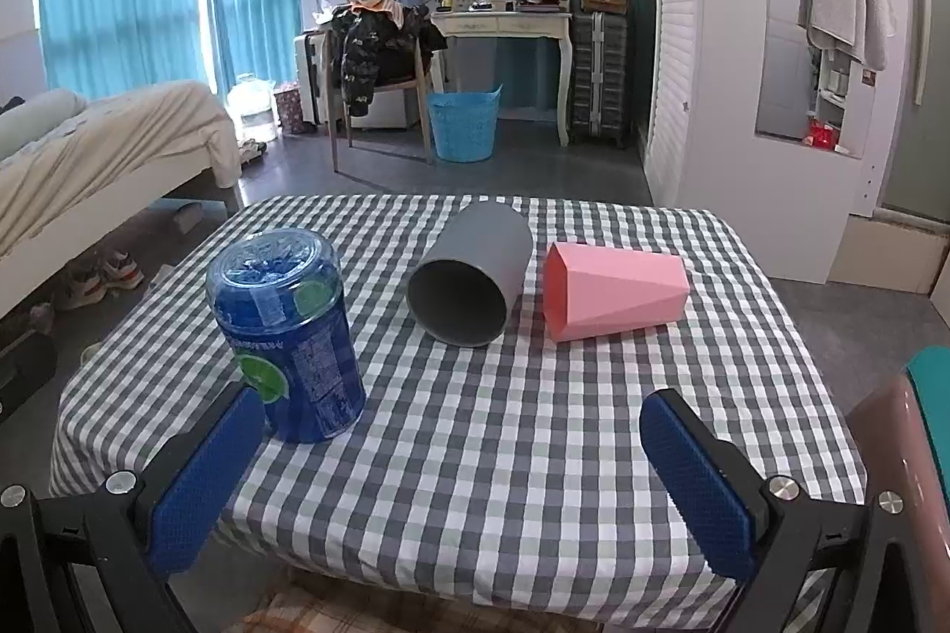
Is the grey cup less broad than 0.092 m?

Yes.

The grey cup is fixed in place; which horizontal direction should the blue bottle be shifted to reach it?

Right.

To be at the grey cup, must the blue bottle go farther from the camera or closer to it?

Farther.

